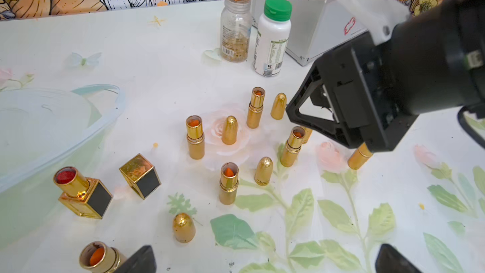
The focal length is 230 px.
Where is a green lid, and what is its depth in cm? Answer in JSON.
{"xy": [278, 9], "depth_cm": 31.8}
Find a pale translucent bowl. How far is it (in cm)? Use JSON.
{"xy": [114, 103], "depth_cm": 31.0}
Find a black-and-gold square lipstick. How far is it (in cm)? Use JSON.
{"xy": [81, 190], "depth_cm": 19.6}
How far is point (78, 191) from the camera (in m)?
0.194
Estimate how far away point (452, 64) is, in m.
0.115
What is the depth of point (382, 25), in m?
0.141
